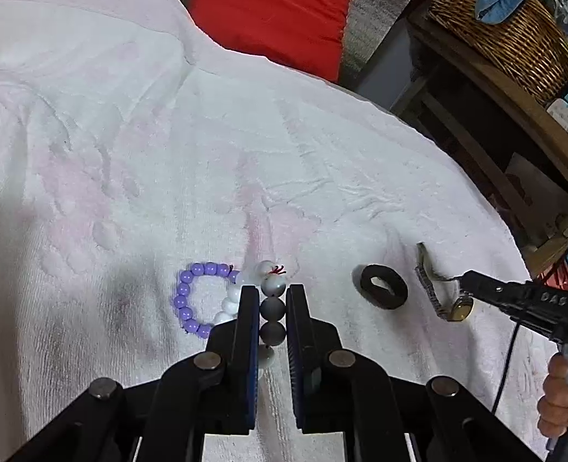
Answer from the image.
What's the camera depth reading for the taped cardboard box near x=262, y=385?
I can't find the taped cardboard box in this picture.
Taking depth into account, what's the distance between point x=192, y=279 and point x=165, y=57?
The straight-line distance between point x=192, y=279 and point x=165, y=57 is 0.302 m.
